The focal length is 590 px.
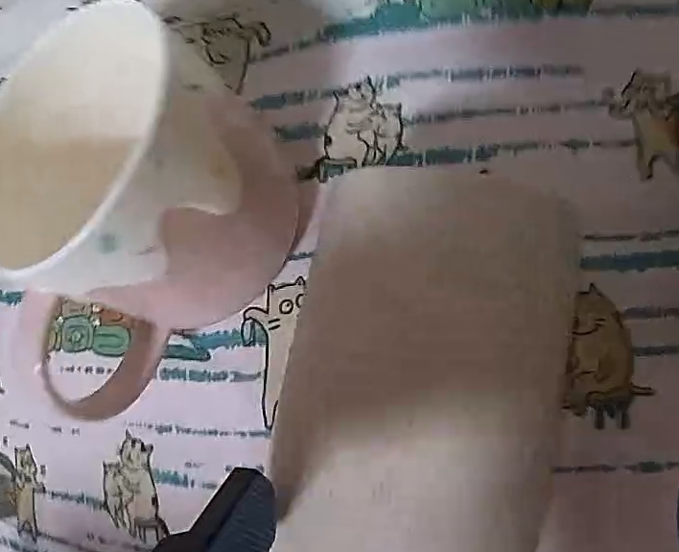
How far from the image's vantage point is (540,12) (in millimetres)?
202

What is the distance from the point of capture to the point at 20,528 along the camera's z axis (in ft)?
0.77

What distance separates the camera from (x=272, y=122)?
22.9 centimetres

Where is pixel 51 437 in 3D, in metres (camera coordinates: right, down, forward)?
(-0.134, 0.068, 0.238)

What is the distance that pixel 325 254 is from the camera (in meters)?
0.14

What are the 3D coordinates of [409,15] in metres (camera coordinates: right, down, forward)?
(0.024, -0.104, 0.218)

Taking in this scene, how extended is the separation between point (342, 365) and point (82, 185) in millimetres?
117

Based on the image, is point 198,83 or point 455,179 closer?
point 455,179

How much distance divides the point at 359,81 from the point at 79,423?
0.595 ft

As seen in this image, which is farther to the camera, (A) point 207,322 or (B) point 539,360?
(A) point 207,322

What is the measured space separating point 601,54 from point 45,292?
0.652 ft

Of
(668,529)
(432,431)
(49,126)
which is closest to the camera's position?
(432,431)

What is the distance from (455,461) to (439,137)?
0.13 m

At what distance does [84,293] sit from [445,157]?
0.13 m

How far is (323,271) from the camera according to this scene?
0.14 m

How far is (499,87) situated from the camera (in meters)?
0.20

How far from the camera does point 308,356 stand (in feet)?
0.43

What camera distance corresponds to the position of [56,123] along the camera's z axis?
170 millimetres

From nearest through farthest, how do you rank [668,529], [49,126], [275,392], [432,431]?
1. [432,431]
2. [668,529]
3. [49,126]
4. [275,392]

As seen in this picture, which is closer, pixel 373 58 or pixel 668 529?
pixel 668 529

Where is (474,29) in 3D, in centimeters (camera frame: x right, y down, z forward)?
(4.8, -9.6, 20.9)

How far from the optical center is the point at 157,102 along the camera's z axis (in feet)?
0.43

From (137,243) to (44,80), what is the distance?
72 mm
